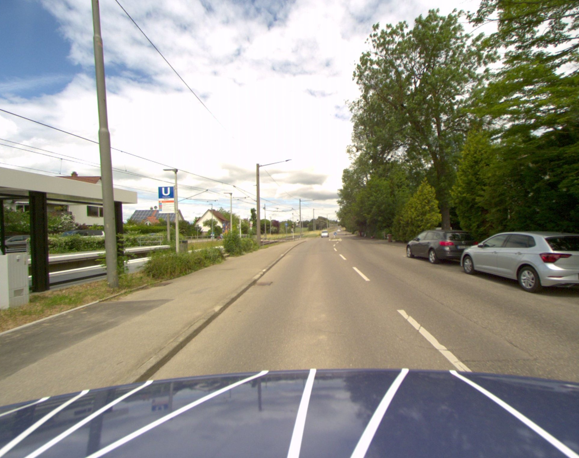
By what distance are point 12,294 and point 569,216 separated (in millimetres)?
15556

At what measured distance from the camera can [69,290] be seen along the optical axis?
7.82m

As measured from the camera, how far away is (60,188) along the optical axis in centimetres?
742

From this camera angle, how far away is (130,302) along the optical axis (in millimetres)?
7092

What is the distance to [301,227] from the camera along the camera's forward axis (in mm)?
63945

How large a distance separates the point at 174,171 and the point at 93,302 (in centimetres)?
714

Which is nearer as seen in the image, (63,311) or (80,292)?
(63,311)

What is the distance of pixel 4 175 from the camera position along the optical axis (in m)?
6.26

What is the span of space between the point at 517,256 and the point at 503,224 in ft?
24.3

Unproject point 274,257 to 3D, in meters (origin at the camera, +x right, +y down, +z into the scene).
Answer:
(-0.82, 1.73, 16.70)

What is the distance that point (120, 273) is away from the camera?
7395 millimetres

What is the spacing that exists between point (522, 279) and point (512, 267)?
1.18 feet

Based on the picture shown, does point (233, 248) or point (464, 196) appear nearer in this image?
point (464, 196)

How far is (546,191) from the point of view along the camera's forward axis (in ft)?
30.4

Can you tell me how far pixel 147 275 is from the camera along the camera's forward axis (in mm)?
9375

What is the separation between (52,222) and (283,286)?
32.9 m

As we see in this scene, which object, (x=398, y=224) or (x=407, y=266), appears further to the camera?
(x=398, y=224)

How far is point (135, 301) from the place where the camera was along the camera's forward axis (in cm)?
713

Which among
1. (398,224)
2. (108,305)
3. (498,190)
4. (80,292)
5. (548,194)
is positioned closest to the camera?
(108,305)

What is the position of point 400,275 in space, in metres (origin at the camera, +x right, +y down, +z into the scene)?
(3.86, 1.61, 9.03)

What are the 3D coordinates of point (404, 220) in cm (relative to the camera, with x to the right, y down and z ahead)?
(1197, -86, 2728)

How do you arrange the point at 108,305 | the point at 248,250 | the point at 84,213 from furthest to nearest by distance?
the point at 84,213
the point at 248,250
the point at 108,305

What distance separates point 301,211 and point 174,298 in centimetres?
5731
